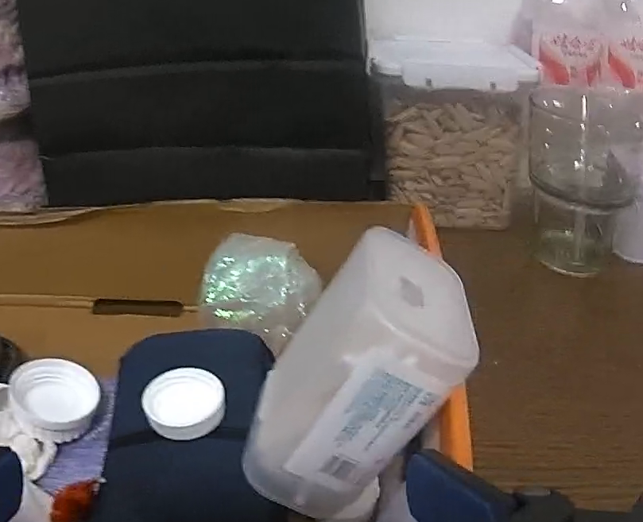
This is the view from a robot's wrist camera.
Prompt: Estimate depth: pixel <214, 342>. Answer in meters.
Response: 0.25 m

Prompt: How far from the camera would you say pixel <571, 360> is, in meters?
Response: 0.30 m

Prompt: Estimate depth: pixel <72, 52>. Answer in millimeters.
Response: 389 mm

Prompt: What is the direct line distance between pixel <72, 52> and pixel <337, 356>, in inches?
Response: 13 in

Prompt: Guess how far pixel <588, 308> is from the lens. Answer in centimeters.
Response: 35 cm

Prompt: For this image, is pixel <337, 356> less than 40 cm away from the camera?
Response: yep

